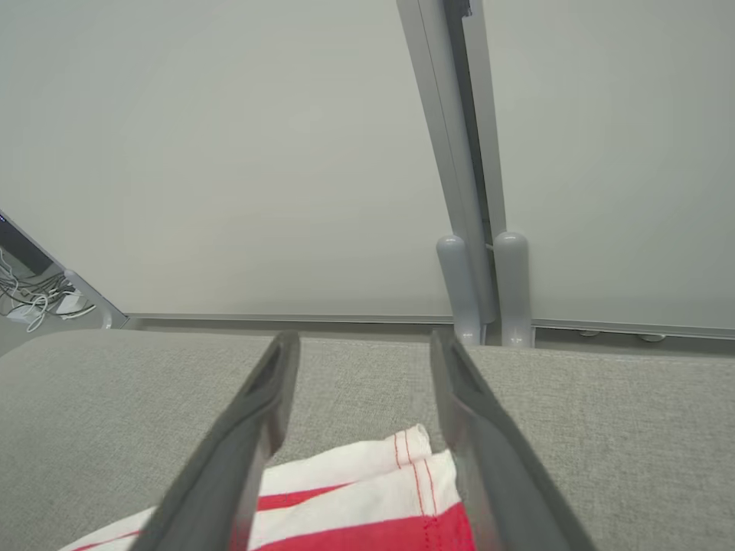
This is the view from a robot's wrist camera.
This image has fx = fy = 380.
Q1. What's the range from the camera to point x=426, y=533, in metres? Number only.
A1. 0.143

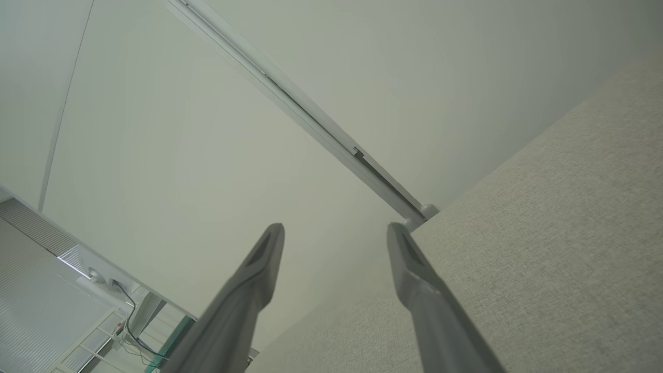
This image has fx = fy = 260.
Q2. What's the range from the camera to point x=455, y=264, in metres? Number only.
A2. 0.298

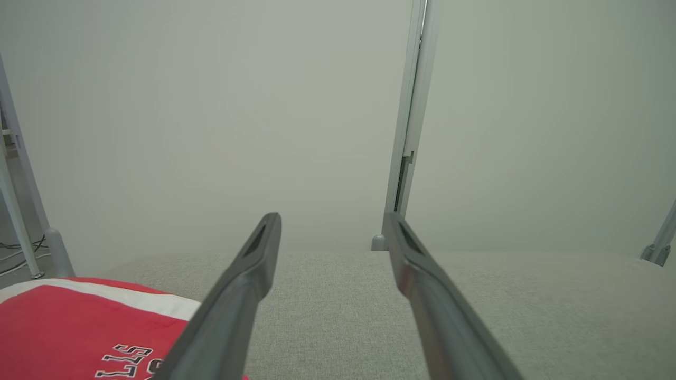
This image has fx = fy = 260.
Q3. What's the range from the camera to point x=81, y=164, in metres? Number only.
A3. 0.636

